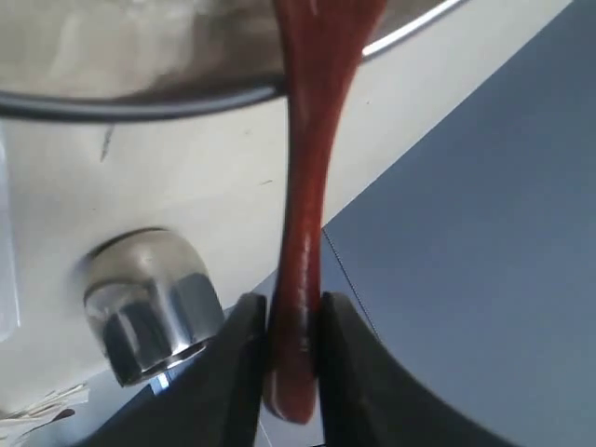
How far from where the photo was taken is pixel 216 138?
0.737 ft

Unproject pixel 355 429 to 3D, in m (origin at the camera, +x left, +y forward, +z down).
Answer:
(-0.008, 0.066, 0.032)

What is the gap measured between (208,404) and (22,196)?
0.517 feet

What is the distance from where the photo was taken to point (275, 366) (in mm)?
110

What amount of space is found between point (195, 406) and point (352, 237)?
50.1 centimetres

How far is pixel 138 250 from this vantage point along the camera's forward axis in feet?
0.85

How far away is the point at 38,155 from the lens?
0.17 meters

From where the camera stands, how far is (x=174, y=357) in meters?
0.26

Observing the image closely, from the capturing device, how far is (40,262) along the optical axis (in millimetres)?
248

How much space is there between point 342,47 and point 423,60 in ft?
0.66

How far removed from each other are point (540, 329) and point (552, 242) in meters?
0.09

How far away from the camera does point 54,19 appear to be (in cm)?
12.0

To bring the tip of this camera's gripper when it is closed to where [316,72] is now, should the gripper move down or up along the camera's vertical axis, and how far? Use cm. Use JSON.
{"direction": "up", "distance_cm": 5.7}

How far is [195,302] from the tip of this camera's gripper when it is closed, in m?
0.15

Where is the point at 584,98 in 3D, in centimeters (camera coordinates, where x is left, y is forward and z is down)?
(-26.1, 42.1, -9.6)

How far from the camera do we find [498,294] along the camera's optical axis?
487 millimetres

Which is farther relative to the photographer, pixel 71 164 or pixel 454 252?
pixel 454 252

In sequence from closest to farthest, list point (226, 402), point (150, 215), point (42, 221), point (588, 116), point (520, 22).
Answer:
point (226, 402), point (42, 221), point (150, 215), point (520, 22), point (588, 116)

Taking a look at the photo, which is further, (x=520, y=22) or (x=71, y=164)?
(x=520, y=22)

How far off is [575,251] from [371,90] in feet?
1.01

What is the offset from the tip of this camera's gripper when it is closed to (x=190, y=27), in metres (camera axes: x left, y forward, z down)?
(0.033, 0.027, -0.088)

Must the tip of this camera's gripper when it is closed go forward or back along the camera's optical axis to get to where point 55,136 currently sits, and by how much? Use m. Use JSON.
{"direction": "forward", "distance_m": 0.046}

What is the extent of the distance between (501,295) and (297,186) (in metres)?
0.46

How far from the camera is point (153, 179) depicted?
23.0cm

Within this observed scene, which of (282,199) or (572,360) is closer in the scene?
(282,199)

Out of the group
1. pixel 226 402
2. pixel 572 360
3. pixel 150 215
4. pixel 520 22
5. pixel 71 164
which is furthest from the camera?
pixel 572 360

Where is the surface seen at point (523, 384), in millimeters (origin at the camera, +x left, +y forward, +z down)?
(-239, 488, 189)
